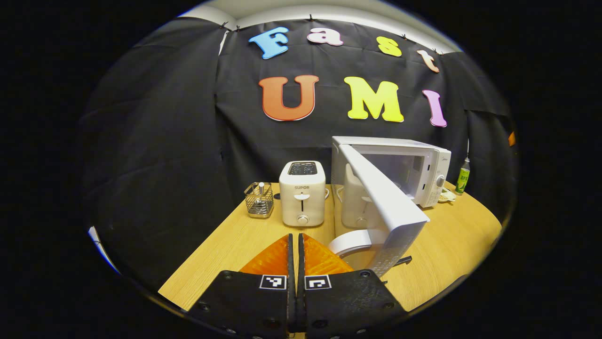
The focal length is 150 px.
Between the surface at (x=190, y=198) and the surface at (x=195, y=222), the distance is 15.4 centimetres.
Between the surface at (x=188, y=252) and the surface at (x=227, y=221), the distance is 47.7 centimetres.
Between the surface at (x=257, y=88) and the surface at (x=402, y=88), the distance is 87.5 centimetres.
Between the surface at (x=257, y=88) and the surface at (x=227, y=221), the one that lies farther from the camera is the surface at (x=257, y=88).
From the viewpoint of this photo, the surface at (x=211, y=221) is 69.8 centimetres away.
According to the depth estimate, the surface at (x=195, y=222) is 60.4 centimetres from the camera.
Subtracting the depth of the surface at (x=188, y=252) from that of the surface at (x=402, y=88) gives 10.2 centimetres.
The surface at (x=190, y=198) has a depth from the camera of 57.8 centimetres.
